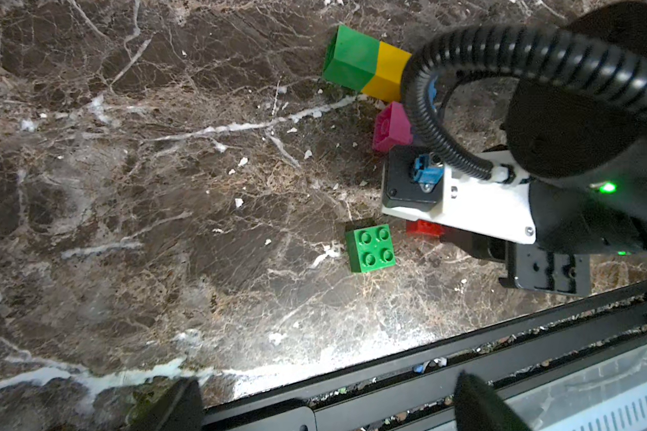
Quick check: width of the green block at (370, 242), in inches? 1.4 inches
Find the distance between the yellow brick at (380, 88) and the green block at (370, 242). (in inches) 5.1 inches
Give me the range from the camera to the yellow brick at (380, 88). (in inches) 12.2 inches
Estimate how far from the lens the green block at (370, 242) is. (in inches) 10.7 inches
